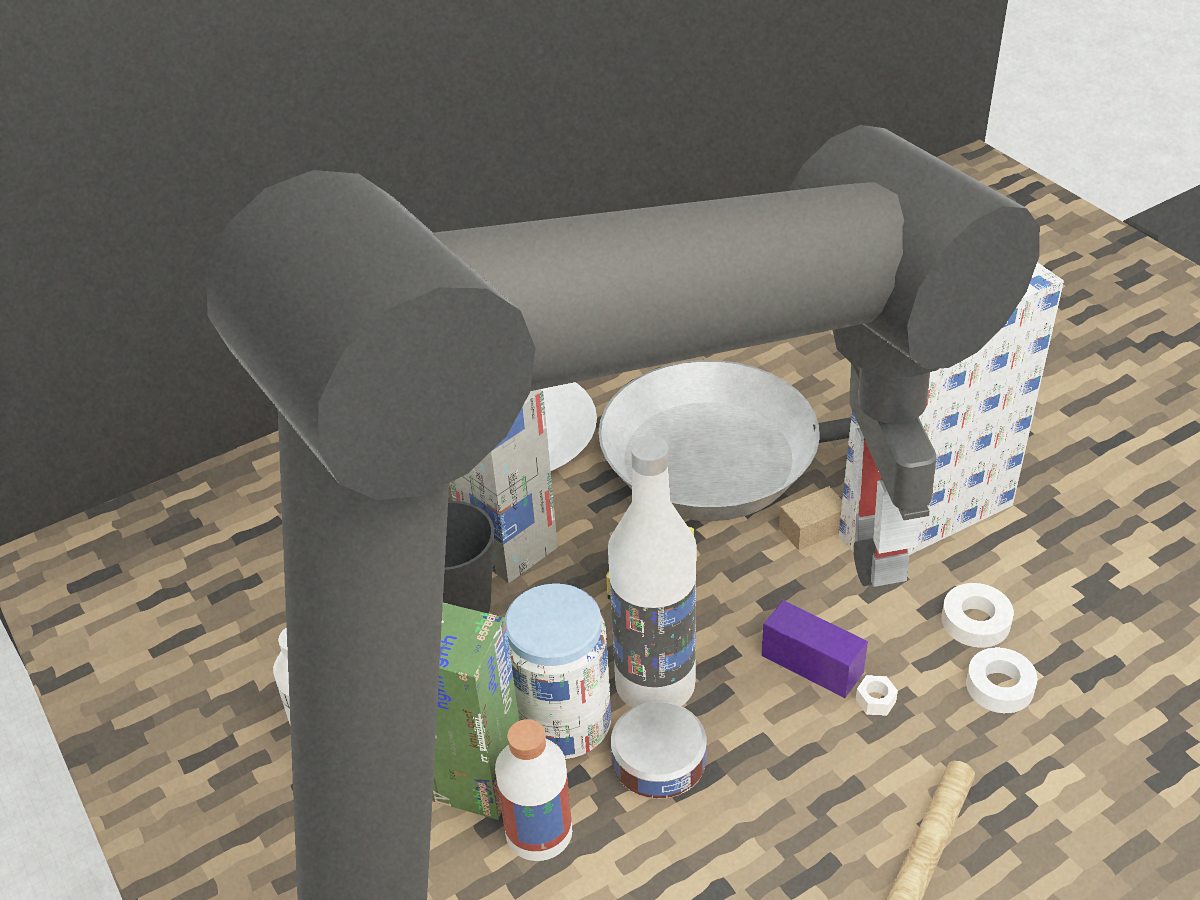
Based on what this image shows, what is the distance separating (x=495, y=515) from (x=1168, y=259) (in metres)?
0.985

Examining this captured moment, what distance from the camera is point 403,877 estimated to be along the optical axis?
0.818 meters

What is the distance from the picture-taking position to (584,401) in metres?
1.578

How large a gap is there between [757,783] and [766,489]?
369 millimetres

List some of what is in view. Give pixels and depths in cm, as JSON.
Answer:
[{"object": "can", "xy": [658, 750], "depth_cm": 120.6}, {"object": "nut", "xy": [878, 687], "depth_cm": 128.0}]

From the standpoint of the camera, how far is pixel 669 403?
62.52 inches

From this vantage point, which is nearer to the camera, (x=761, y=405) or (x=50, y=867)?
(x=761, y=405)

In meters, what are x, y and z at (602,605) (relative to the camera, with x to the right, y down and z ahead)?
(0.003, 0.156, 1.378)

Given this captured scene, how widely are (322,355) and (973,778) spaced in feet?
2.751

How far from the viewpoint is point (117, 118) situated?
4.204 ft

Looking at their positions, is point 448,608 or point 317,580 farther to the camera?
point 448,608

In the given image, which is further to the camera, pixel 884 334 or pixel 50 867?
pixel 50 867

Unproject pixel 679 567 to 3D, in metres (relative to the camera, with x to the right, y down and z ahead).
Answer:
(0.067, 0.099, 1.156)

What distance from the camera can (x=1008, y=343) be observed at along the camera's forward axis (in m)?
1.274

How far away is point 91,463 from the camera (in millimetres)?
1480

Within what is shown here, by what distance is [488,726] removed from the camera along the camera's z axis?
3.683ft

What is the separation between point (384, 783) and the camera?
75.5 cm

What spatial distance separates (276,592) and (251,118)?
1.563 feet
